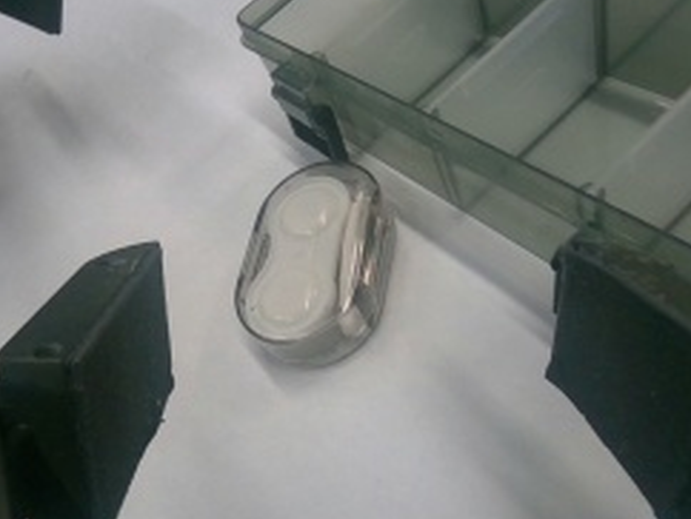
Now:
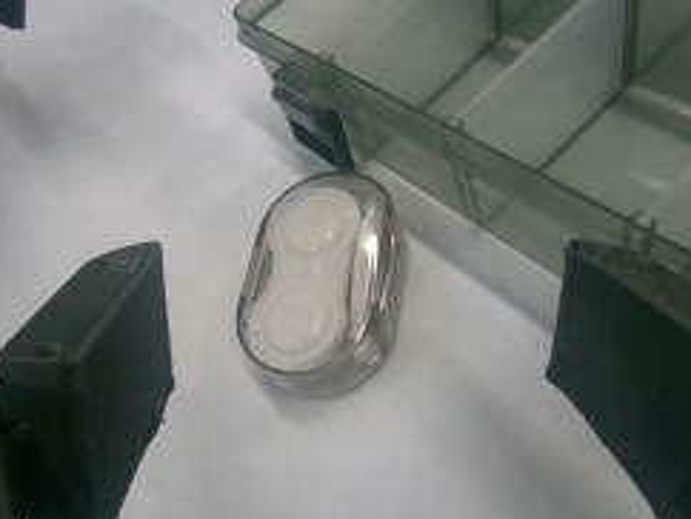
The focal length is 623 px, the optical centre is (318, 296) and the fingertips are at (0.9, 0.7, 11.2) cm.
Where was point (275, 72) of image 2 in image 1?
[274, 72]
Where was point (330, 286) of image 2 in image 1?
[321, 265]
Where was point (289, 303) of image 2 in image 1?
[284, 280]
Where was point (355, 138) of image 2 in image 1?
[349, 132]
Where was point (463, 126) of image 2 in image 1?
[439, 114]
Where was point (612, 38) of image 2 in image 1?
[582, 33]
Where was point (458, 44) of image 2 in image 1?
[445, 43]
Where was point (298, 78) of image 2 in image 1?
[294, 76]
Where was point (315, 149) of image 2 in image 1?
[312, 143]
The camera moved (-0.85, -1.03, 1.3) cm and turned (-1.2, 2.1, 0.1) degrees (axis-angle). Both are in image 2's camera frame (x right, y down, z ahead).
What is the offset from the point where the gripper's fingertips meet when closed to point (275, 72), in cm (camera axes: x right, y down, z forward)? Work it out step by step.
In image 1: (274, 72)
Lens distortion: small
Without the rotation = (274, 72) rotated by (1.2, -2.1, -0.1) degrees = (250, 56)
Disparity in x = 250 - 275 = -25 px
Pixels from centre = 250 - 318 = -68 px
Depth = (focal length * move right - pixels from centre * move ahead) / disparity = (623 * (-0.85) - (-68) * 1.3) / (-25) = (-529.55 - (-88.4)) / (-25) = -441.15 / (-25) = 17.6 cm
Right of the camera = (x - centre x) * depth / focal length = (275 - 318) * 17.6 / 623 = -1.2 cm
Down from the camera = (y - centre y) * depth / focal length = (72 - 296) * 17.6 / 623 = -6.3 cm
Offset = (right, down, depth) - fingertips = (-1.2, -6.3, 17.6) - (0.9, 0.7, 11.2) = (-2.1, -7.0, 6.4) cm
Would the fingertips close on that exact spot? no
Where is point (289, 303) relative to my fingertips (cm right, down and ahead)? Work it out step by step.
In image 1: (284, 280)
Lens distortion: small
Without the rotation = (284, 280) rotated by (1.2, -2.1, -0.1) degrees = (261, 267)
Disparity in y = 267 - 303 = -36 px
Pixels from centre = 267 - 296 = -29 px
Depth = (focal length * move down - pixels from centre * move ahead) / disparity = (623 * (-1.03) - (-29) * 1.3) / (-36) = (-641.69 - (-37.7)) / (-36) = -603.99 / (-36) = 16.8 cm
Right of the camera = (x - centre x) * depth / focal length = (289 - 318) * 16.8 / 623 = -0.8 cm
Down from the camera = (y - centre y) * depth / focal length = (303 - 296) * 16.8 / 623 = 0.2 cm
Offset = (right, down, depth) - fingertips = (-0.8, 0.2, 16.8) - (0.9, 0.7, 11.2) = (-1.7, -0.5, 5.6) cm
Would the fingertips close on that exact spot? no
